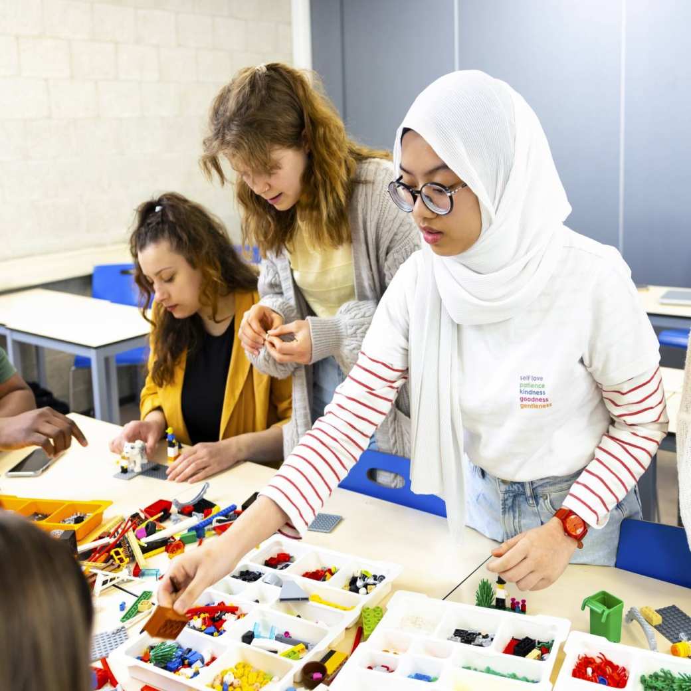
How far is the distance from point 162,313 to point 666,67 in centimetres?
325

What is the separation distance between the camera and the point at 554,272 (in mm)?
1253

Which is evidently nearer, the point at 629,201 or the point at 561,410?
the point at 561,410

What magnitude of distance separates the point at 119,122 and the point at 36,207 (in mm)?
704

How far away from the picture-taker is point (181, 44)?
4.79 m

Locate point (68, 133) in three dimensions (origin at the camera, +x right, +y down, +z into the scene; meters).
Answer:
(-1.45, -1.11, 4.21)

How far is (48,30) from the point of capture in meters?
4.04

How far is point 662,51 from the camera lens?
4.23 metres

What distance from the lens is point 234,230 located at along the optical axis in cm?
548

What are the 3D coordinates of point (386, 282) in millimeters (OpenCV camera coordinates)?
(97, -151, 1913)

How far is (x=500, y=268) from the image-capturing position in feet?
4.10

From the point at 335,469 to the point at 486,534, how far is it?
0.35m

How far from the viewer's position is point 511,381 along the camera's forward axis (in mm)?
1296

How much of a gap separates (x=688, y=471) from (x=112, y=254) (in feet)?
12.4

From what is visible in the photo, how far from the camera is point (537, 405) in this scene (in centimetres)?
129

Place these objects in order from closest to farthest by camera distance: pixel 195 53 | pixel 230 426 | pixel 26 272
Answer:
pixel 230 426, pixel 26 272, pixel 195 53

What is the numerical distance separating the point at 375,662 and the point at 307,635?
5.1 inches

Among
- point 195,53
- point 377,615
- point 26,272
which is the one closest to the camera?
point 377,615

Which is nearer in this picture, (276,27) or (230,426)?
(230,426)

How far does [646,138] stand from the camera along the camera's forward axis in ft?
14.4

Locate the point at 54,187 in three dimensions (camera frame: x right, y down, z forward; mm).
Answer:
(-1521, -829, 4207)

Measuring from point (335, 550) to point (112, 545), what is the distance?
0.43 metres

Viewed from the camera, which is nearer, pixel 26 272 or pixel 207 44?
pixel 26 272
